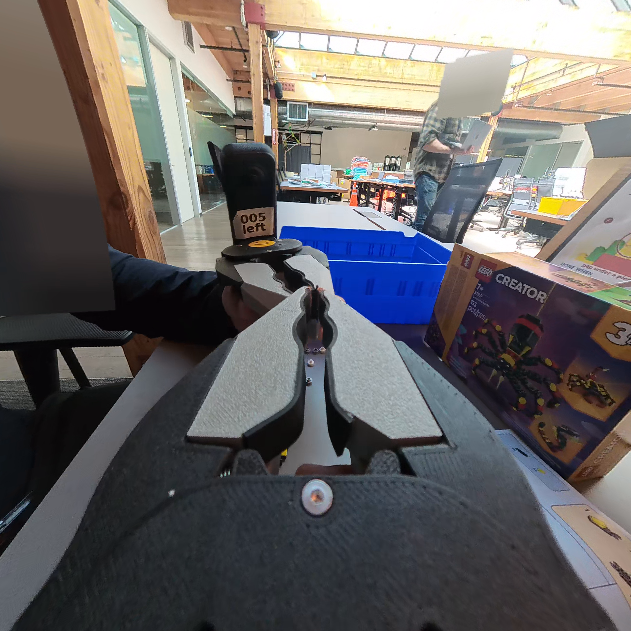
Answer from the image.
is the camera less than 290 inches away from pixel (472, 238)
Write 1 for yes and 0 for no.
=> 1
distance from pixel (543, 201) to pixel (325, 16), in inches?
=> About 162.1 inches, straight-line.
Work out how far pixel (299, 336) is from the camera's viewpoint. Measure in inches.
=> About 4.0 inches from the camera.
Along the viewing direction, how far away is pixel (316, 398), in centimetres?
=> 27.3 centimetres, roughly.
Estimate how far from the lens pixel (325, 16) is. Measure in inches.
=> I'd say 148.2 inches.
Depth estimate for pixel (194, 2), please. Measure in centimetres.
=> I'd estimate 362.2 centimetres.
